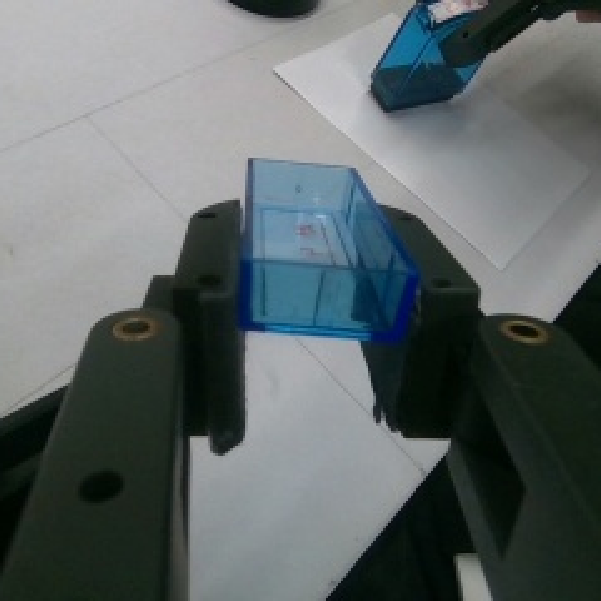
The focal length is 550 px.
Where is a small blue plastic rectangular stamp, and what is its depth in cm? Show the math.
Location: (326, 266)
Opposite edges: (244, 243), (408, 258)
Span in pixels = √((408 - 244)² + (258 - 243)²) = 165 px
Physical span ≈ 2.8 cm
Depth = focal length × physical span / span in pixels = 550 × 2.8 / 165 = 9.3 cm
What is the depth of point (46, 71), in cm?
24.1
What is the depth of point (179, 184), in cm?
22.8
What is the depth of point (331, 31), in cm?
30.5
